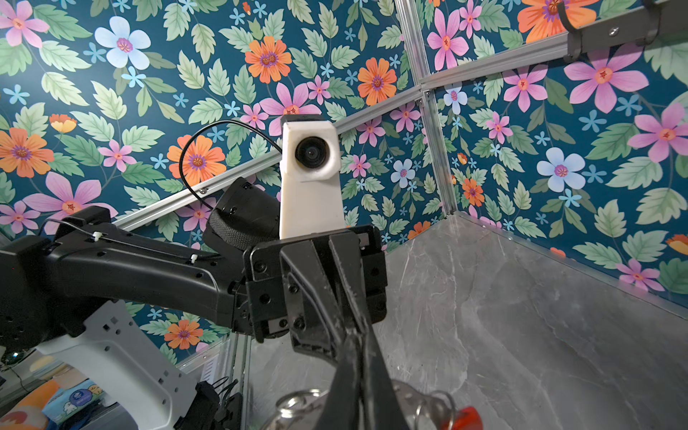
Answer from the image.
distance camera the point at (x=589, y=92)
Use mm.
~387 mm
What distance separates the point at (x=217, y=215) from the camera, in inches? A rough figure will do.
~9 in
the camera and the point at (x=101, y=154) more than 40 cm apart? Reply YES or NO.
YES
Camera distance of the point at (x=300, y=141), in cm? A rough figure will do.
~16 cm
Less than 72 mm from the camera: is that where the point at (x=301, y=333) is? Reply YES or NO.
NO
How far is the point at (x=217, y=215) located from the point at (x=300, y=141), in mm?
~121 mm
